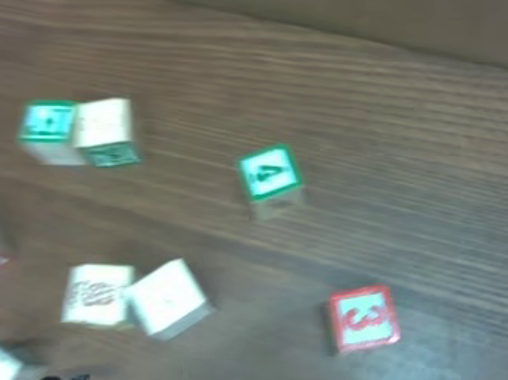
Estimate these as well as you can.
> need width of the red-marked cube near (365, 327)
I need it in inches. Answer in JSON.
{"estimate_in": 1.3}
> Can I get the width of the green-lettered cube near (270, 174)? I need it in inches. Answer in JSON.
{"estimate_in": 1.2}
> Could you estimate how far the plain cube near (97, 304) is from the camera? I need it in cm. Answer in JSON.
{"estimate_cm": 25.4}
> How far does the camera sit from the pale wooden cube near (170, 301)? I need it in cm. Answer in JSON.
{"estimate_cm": 25.0}
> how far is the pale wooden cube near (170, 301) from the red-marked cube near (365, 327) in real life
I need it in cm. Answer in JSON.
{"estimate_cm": 10.1}
